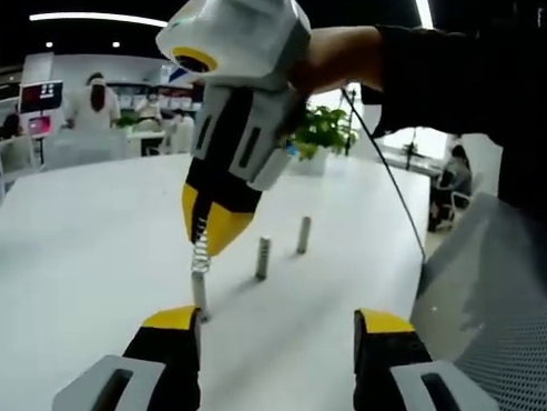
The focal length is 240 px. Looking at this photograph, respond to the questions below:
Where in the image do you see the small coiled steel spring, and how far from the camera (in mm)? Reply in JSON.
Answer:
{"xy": [199, 253], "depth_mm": 178}

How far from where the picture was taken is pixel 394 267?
1.127 feet

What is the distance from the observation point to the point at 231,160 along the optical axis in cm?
17.2

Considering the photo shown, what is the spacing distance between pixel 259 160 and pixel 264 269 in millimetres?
192

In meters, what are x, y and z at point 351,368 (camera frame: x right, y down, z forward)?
(0.068, 0.148, 0.168)

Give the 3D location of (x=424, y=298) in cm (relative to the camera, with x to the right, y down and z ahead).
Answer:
(22.4, 14.1, 28.0)

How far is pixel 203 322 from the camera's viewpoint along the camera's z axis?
0.210m

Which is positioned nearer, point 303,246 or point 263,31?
point 263,31

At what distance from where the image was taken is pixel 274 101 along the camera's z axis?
0.131 metres

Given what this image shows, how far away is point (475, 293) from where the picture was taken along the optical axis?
0.186 meters

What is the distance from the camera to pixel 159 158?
107.4cm

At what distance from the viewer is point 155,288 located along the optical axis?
0.243 meters

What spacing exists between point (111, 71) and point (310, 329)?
5314 mm

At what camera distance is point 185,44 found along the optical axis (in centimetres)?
9.2

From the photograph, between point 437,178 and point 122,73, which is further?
point 122,73

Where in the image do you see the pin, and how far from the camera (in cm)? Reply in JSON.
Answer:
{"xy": [199, 294], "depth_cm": 19.9}

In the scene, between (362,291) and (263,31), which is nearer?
(263,31)

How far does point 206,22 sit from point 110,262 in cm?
31.7

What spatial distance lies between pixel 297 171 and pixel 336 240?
0.653 meters
